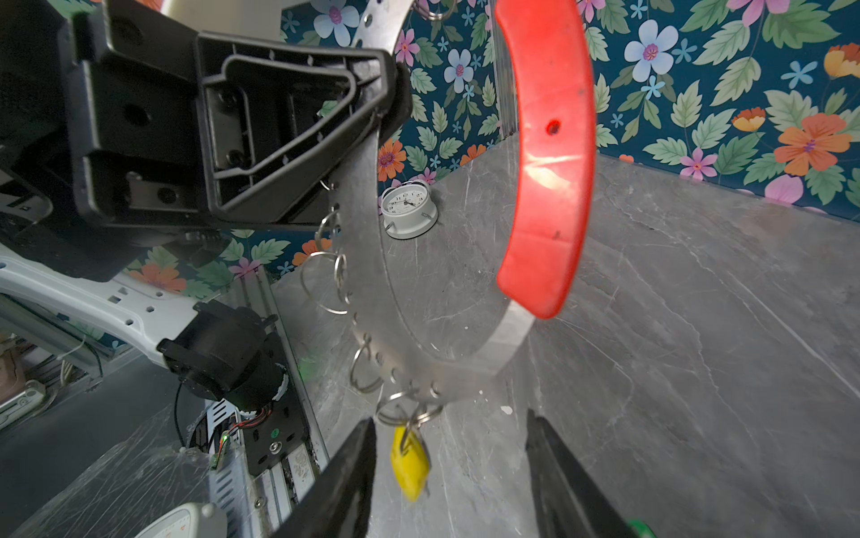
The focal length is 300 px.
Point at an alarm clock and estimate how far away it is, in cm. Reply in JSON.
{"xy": [410, 214], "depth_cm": 58.7}
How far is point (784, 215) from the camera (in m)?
0.450
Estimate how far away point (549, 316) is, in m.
0.068
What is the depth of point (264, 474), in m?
0.348
